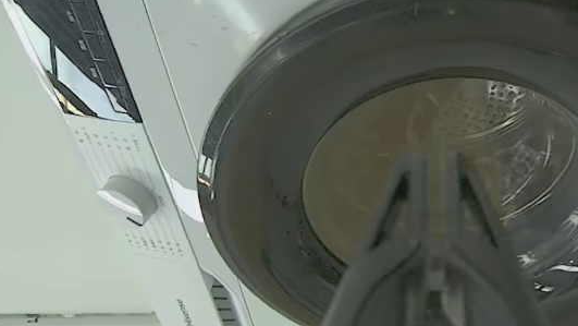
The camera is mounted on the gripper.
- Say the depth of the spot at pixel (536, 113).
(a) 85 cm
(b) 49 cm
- b
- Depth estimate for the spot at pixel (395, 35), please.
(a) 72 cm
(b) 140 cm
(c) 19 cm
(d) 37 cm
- d
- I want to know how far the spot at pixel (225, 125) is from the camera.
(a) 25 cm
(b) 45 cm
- b
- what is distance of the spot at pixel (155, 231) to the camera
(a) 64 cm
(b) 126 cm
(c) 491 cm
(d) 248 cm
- a
